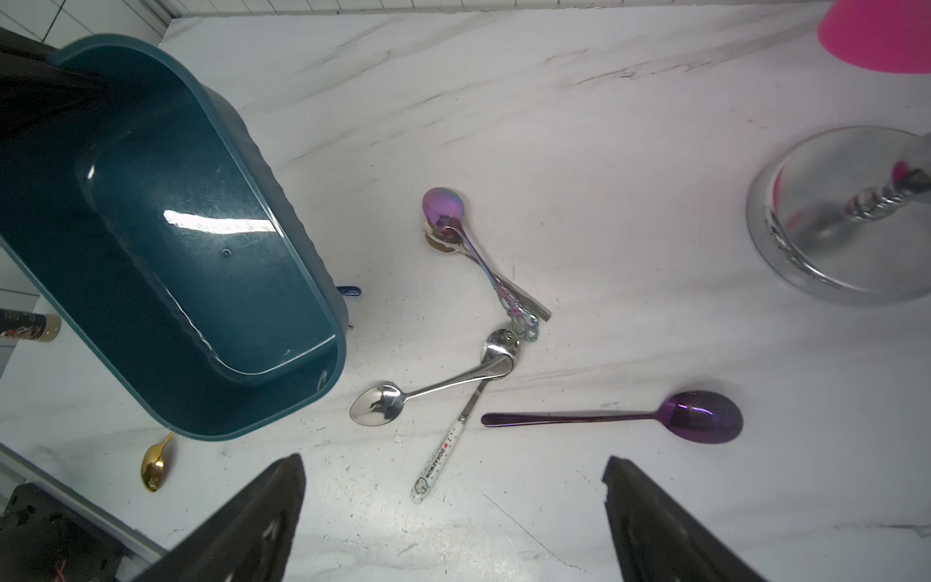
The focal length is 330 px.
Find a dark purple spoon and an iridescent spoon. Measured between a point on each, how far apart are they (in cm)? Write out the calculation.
Dark purple spoon: at (703, 417), depth ~ 25.9 cm
Iridescent spoon: at (444, 207), depth ~ 36.5 cm
Gap across the image ~ 27.7 cm
Depth gap = 36.5 - 25.9 = 10.6 cm
Distance = sqrt(gap across the image**2 + depth gap**2) = sqrt(27.7**2 + 10.6**2) = 29.7 cm
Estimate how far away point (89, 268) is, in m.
0.229
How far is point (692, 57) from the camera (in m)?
0.353
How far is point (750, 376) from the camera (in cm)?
27.6
